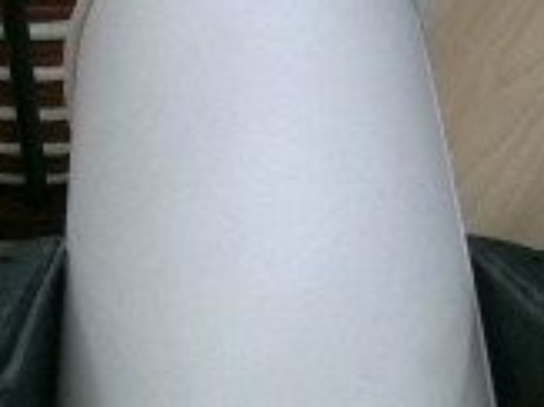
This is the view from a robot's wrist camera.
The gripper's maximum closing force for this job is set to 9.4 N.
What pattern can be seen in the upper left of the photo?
White horizontal bars on dark brown
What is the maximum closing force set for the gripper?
The maximum closing force is set to 9.4 N.
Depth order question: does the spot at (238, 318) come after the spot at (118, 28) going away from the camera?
no
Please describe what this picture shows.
A large, smooth white object, probably a paper cup, fills the middle of the view between two dark gripper fingers, with a pale wood-look surface on the right and a dark area with white bars on the left.
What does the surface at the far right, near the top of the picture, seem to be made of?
It seems to be made of wood, or something with a wood look.
